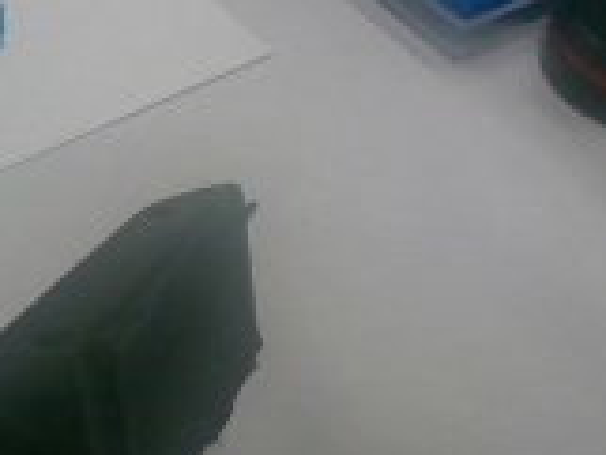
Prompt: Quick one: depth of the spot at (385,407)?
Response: About 6.1 inches.

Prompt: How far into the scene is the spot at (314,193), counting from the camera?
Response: About 7.4 inches.

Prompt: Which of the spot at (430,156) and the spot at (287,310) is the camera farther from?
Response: The spot at (430,156).

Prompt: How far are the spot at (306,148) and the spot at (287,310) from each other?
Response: About 1.8 inches.

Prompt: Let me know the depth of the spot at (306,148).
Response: About 7.7 inches.

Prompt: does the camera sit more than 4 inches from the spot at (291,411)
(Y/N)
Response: Y.

